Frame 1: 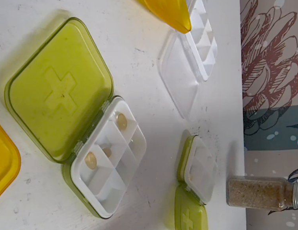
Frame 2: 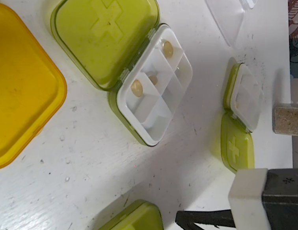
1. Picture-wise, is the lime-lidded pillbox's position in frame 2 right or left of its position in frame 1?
Right.
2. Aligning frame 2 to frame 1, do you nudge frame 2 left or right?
Left.
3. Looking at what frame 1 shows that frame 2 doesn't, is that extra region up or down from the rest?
Up.
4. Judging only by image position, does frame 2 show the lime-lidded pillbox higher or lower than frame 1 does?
Higher.
